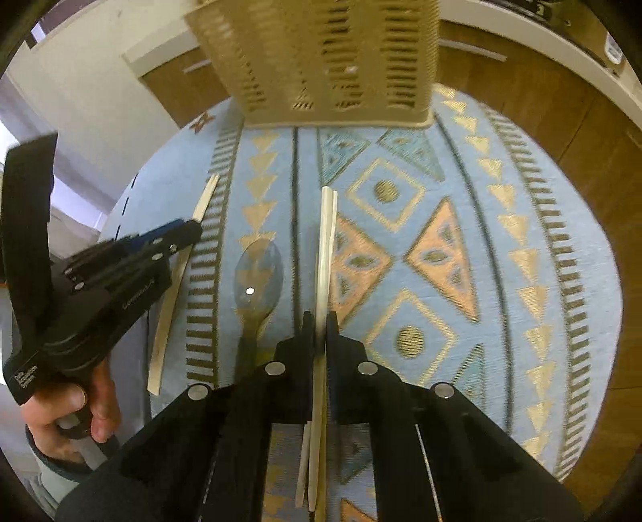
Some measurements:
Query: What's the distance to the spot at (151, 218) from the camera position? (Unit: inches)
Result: about 8.5 in
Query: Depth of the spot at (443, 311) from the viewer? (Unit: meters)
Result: about 0.133 m
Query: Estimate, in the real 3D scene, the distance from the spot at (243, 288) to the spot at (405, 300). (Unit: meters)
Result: about 0.107 m
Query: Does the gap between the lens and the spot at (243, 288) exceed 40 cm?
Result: no
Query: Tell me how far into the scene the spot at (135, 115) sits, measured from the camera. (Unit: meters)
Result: about 0.402 m
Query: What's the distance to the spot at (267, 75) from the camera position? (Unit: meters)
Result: about 0.156 m
